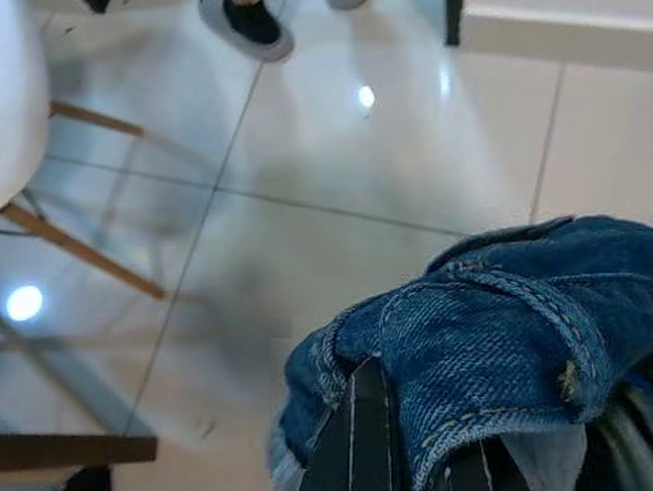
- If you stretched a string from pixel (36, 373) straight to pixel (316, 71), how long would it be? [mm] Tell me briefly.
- Roughly 734 mm.
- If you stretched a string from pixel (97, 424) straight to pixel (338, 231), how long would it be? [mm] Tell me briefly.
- Roughly 521 mm.
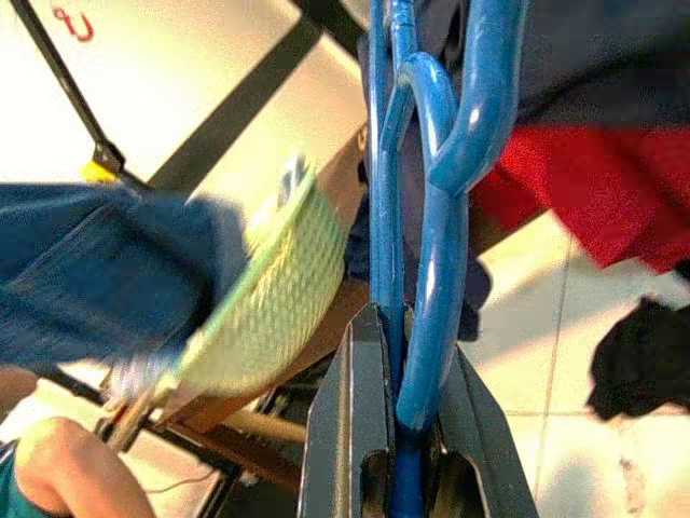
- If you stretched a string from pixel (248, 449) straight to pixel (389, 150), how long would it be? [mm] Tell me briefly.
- Roughly 1112 mm.
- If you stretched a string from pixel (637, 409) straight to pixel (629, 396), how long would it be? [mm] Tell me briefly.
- Roughly 23 mm.
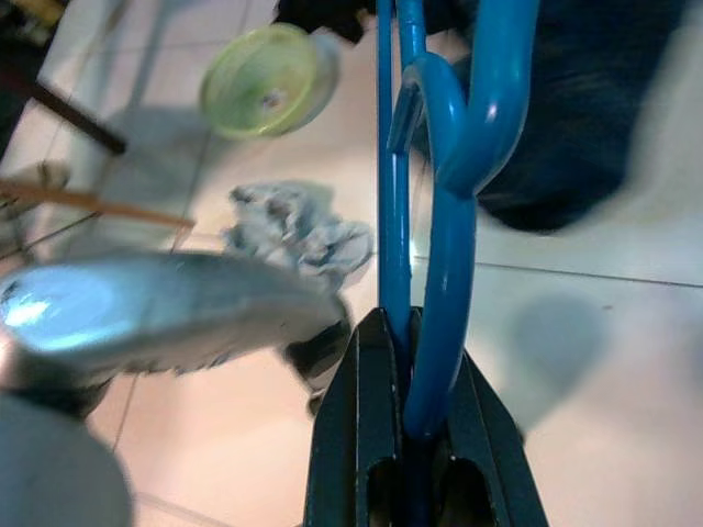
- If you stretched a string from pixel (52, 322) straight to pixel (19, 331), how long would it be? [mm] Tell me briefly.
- Roughly 16 mm.
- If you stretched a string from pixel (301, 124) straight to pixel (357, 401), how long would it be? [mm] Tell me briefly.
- Roughly 1012 mm.
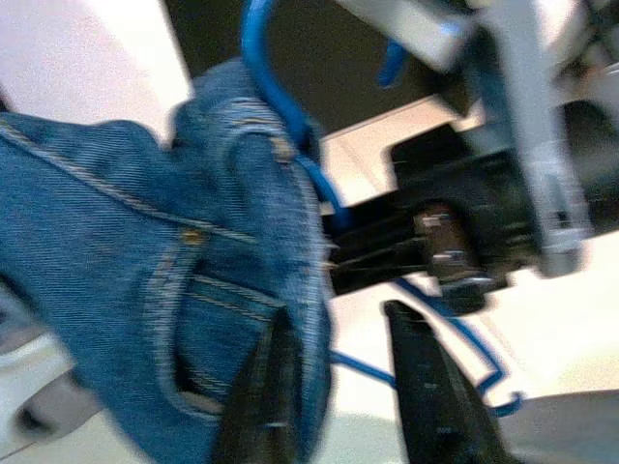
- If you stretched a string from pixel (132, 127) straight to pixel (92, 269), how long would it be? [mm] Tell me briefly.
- Roughly 60 mm.
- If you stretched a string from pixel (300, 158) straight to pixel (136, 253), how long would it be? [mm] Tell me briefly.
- Roughly 72 mm.
